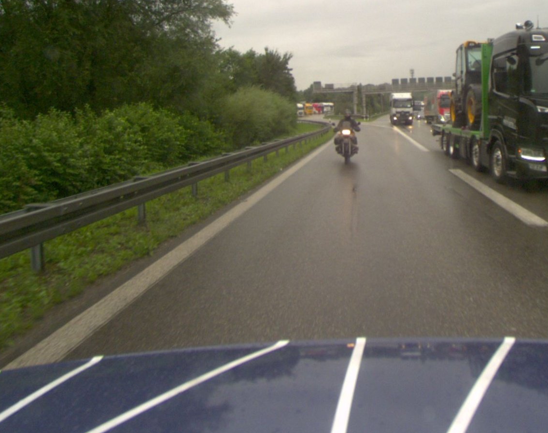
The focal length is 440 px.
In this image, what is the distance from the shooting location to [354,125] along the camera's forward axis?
14300 millimetres

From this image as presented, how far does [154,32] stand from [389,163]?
45.1 ft

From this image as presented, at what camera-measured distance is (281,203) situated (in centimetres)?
875

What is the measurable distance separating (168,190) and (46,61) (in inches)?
607

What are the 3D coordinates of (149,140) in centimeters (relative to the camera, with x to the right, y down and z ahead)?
(-452, -293, 1759)

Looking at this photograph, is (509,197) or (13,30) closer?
(509,197)

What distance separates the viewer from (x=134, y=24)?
21421mm

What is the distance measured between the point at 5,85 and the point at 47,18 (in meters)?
3.99

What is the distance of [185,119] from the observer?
20535 millimetres

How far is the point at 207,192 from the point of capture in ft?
33.2

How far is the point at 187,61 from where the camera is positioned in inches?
752

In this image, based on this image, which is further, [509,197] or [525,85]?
[509,197]

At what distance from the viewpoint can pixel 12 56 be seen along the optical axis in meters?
19.1

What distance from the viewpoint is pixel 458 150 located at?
12.3 m

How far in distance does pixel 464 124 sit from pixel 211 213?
9.47m

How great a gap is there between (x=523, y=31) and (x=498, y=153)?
253 cm

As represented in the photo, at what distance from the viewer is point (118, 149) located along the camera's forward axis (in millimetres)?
15256

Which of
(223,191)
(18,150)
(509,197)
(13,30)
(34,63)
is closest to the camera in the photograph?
(509,197)

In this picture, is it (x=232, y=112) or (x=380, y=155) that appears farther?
(x=232, y=112)

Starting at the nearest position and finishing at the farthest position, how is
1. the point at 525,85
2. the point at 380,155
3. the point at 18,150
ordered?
the point at 525,85 < the point at 18,150 < the point at 380,155

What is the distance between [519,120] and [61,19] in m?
18.9

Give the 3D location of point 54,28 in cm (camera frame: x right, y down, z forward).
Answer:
(-906, -795, 1938)

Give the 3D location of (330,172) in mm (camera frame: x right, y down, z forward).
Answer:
(1661, -1239, 12682)
